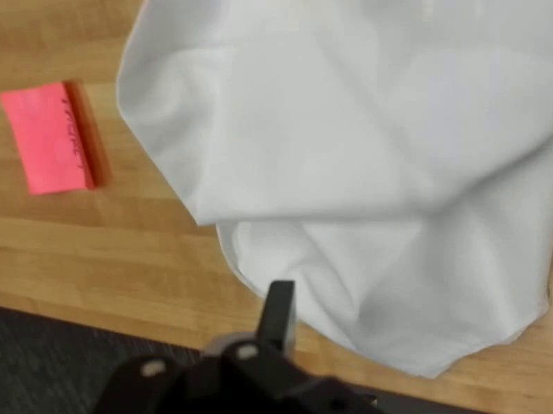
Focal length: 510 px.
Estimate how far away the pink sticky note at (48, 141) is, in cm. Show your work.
True span ≈ 7.6 cm
Edge pixels: (31, 88), (64, 190)
Span in pixels = √((64 - 31)² + (190 - 88)²) = 107 px
Distance from the camera = focal length × true span / span in pixels = 510 × 7.6 / 107 = 36.2 cm
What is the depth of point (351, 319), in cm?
30.8
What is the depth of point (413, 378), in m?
0.330
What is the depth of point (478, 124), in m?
0.226
